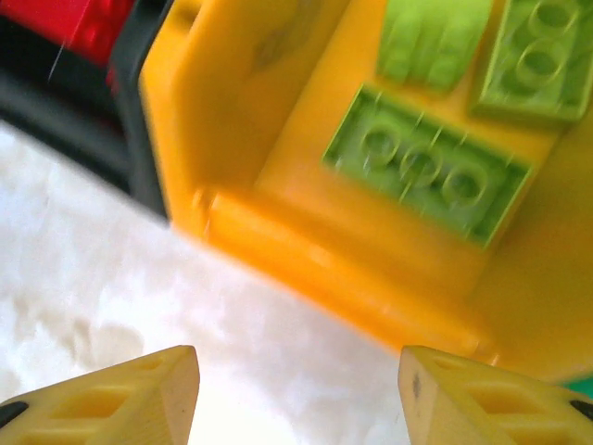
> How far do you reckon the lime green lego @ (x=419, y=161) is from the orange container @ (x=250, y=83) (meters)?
0.062 m
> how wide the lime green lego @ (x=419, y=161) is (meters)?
0.029 m
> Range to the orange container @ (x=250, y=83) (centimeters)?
11.1 cm
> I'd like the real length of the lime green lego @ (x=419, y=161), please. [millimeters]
63 mm
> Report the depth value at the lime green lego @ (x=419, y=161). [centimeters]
12.6 cm
